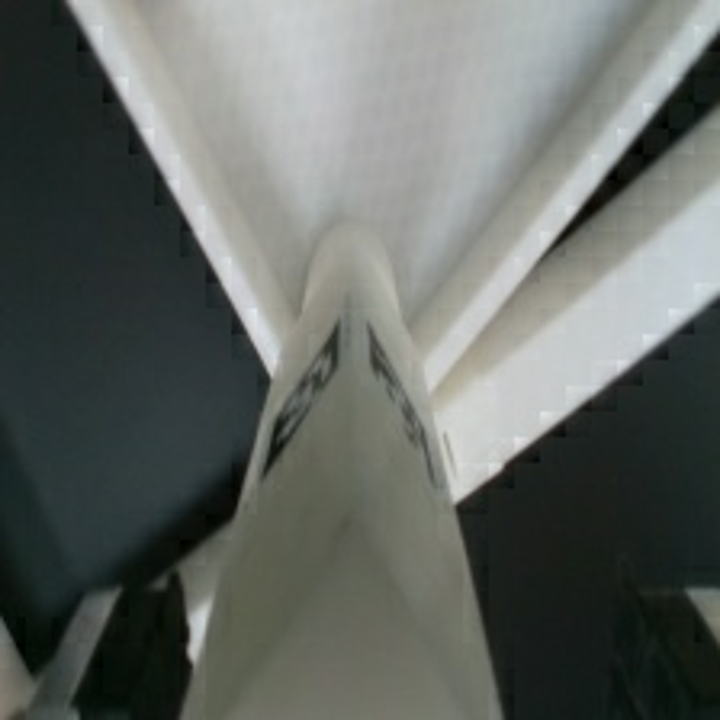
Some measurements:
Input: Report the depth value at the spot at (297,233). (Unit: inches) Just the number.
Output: 7
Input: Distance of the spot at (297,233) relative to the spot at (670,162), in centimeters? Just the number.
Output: 13
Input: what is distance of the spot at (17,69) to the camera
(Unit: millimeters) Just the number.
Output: 171
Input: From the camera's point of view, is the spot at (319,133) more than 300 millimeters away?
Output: No.
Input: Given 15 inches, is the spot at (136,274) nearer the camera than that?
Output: Yes.
